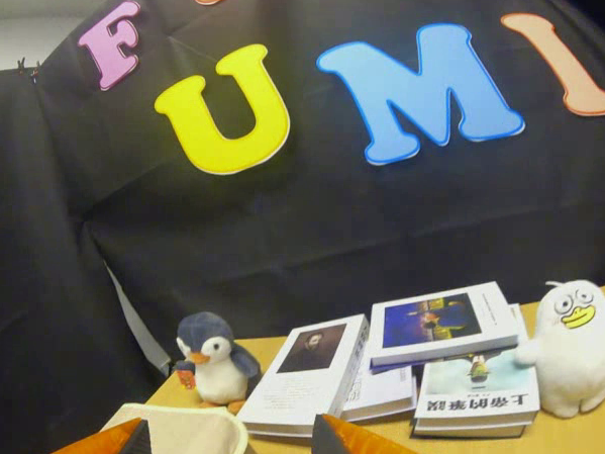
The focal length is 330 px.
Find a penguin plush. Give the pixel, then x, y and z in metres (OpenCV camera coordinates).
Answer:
(214, 362), at (-0.151, 0.274, 0.526)

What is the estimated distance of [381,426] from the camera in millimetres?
416

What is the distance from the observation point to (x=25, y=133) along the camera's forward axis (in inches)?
33.61

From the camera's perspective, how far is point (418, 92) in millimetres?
600

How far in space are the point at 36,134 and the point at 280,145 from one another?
2.964 feet

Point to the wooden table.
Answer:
[596, 440]

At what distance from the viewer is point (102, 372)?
902mm

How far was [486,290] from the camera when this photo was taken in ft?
1.78

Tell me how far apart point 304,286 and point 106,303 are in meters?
0.76

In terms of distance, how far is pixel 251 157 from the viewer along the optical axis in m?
0.76

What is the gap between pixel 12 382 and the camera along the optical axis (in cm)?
59.2

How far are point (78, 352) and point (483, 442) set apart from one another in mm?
1169

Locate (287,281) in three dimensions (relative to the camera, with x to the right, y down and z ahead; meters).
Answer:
(-0.037, 0.158, 0.832)

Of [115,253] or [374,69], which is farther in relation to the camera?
[115,253]

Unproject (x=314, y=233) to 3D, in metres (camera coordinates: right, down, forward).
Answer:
(0.029, 0.015, 0.772)

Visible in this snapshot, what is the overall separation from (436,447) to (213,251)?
0.75 meters

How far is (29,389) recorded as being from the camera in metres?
0.64

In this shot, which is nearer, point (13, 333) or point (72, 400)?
point (13, 333)

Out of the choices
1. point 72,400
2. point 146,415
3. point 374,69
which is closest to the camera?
point 146,415

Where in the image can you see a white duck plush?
(576, 344)
